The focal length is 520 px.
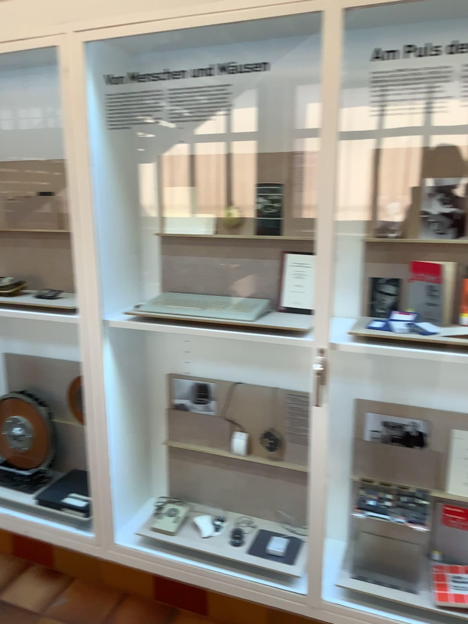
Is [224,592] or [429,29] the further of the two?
[224,592]

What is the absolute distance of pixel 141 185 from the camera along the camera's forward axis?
85.0 inches

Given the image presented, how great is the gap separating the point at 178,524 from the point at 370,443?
873 mm

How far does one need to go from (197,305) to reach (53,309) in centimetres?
61

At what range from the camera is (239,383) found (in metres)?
2.22

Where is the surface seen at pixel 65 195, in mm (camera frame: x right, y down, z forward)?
(-727, -479, 2248)

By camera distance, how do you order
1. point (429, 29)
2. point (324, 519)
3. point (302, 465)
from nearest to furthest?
point (429, 29)
point (324, 519)
point (302, 465)

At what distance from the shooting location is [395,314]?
1833 millimetres

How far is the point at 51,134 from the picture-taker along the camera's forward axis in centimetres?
232

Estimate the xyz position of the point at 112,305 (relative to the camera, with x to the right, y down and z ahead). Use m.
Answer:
(-0.49, 0.00, 2.09)

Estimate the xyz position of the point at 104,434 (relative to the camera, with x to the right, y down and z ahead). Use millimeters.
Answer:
(-520, 522, 2098)

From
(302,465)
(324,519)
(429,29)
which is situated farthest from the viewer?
(302,465)

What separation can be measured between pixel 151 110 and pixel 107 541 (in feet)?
5.92

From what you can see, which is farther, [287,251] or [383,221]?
[287,251]

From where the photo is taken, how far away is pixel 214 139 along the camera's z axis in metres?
2.05

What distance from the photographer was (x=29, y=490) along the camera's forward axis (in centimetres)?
245

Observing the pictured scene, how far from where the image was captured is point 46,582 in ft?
7.24

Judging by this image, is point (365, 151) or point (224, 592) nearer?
point (365, 151)

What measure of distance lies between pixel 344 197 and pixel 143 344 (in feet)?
3.50

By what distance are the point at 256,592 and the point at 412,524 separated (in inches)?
25.0

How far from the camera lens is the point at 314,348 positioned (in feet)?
5.70

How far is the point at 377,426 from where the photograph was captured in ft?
6.66

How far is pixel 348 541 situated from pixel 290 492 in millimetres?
310
